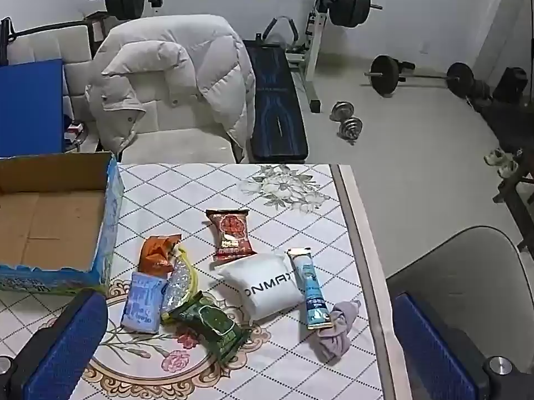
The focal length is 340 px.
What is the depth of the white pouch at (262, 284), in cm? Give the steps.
Real span ≈ 10.6 cm
Edges: (250, 256), (274, 313)
Apparent span = √((274 − 250)² + (313 − 256)²) = 62 px
Distance from the camera = focal length × real span ÷ apparent span = 340 × 10.6 ÷ 62 = 58.1 cm
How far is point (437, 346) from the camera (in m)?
0.083
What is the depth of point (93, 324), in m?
0.105
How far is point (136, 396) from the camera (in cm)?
45.9
